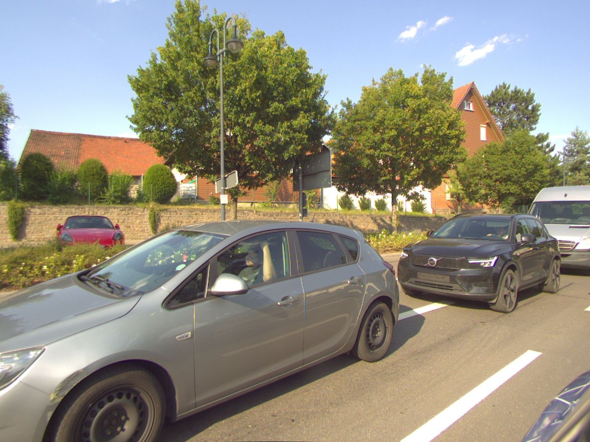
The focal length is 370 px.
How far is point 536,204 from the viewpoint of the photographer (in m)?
12.2

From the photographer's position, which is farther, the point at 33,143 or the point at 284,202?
the point at 33,143

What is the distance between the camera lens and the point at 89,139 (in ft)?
130

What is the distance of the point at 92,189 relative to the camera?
66.9 ft

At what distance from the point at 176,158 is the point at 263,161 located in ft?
10.7

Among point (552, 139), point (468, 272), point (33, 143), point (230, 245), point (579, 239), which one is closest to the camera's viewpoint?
point (230, 245)

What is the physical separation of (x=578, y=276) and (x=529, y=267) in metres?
4.64

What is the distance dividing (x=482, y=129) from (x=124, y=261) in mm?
41336

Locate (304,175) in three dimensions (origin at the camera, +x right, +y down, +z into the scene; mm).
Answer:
(389, -1854, 15463)

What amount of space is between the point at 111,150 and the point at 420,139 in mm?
33751

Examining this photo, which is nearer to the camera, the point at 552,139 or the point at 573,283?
the point at 573,283

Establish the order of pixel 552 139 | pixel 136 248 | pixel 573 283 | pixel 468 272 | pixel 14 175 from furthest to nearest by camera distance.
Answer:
1. pixel 552 139
2. pixel 14 175
3. pixel 573 283
4. pixel 468 272
5. pixel 136 248

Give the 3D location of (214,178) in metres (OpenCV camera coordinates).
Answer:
(-2.92, -1.50, 13.05)

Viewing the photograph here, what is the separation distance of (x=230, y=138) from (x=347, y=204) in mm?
16920

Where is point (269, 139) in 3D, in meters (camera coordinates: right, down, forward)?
(-0.84, -2.52, 11.66)

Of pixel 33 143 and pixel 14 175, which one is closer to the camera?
pixel 14 175

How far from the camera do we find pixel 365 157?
17190 millimetres

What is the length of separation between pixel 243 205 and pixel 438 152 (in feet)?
44.4

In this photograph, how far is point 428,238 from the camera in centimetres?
724

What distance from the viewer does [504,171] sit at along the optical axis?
76.8 feet

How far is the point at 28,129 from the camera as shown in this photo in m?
37.8

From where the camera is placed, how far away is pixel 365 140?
1706 cm

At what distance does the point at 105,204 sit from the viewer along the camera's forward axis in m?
20.7
